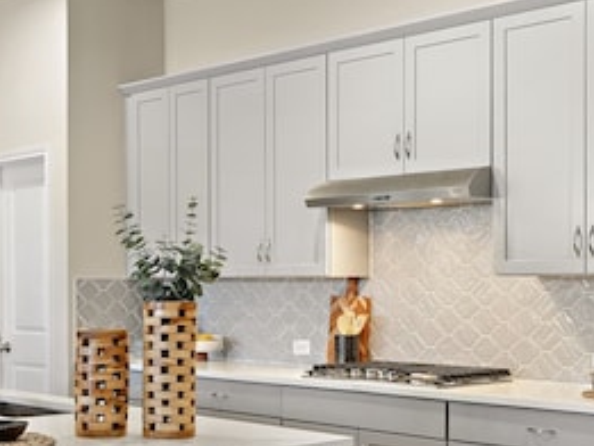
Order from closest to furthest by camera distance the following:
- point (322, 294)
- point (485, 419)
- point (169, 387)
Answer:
point (169, 387) → point (485, 419) → point (322, 294)

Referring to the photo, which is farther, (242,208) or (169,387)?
(242,208)

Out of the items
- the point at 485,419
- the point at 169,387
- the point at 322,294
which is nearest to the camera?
the point at 169,387

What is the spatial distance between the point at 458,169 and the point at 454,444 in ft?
3.88

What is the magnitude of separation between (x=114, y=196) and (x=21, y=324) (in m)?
1.01

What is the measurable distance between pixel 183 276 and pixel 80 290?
134 inches

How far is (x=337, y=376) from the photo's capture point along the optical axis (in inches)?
204

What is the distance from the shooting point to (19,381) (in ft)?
22.3

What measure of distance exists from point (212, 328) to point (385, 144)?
1807mm

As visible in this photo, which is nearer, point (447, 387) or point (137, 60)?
point (447, 387)

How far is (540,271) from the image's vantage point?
473 centimetres

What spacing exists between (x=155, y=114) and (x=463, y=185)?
2.28m

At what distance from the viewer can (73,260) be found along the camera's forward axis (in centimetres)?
641

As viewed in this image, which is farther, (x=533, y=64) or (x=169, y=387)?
(x=533, y=64)

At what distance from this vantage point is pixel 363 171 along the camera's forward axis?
5429 mm

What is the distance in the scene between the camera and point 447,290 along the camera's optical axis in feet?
17.9

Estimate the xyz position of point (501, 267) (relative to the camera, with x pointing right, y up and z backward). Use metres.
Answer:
(0.85, -0.19, -4.84)

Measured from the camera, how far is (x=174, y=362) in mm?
3104

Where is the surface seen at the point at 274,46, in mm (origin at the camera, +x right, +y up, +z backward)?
(-131, 961, -6294)

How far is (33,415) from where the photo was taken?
4.20 metres

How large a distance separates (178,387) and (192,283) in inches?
11.7

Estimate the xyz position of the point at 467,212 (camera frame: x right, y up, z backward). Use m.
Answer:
(0.78, 0.04, -5.38)

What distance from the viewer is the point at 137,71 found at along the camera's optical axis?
268 inches
